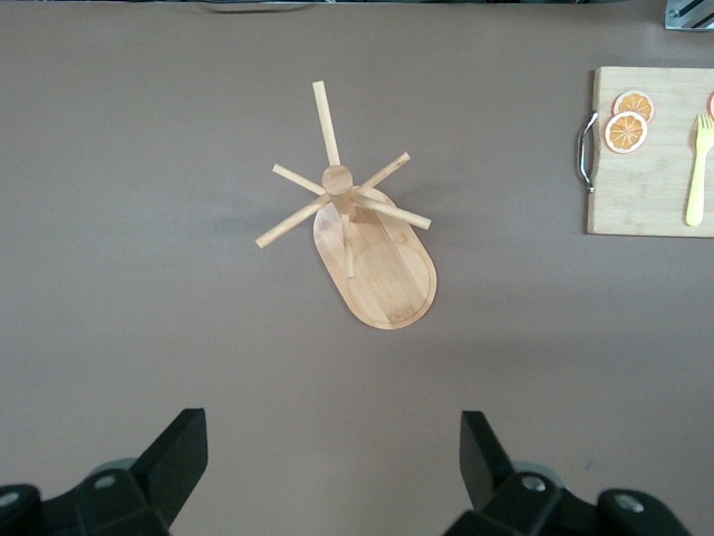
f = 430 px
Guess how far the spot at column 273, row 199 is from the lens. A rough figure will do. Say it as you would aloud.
Twenty-five inches

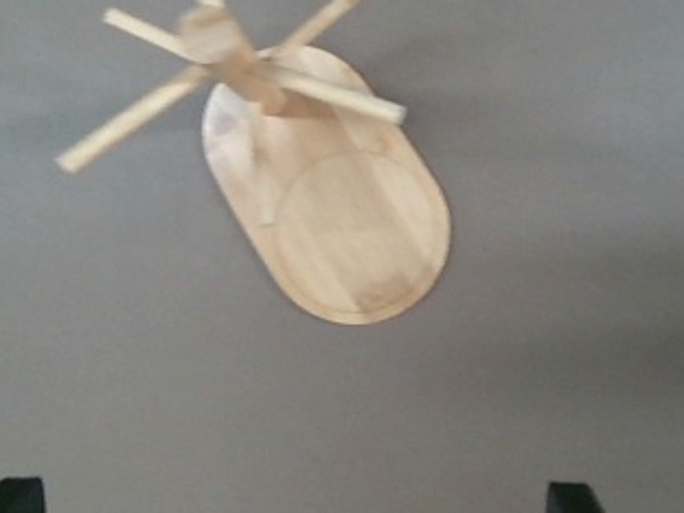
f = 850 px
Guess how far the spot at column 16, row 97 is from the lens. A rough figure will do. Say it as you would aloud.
Twenty-five inches

